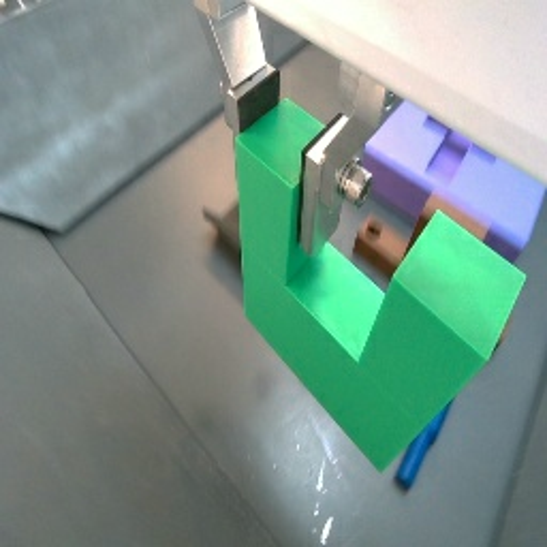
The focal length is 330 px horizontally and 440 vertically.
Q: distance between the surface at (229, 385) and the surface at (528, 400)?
The distance is about 319 millimetres.
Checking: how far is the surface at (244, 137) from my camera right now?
Depth: 125 millimetres.
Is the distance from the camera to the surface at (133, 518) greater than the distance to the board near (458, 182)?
No.
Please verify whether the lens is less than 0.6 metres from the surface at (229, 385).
Yes.
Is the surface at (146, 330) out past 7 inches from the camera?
Yes.
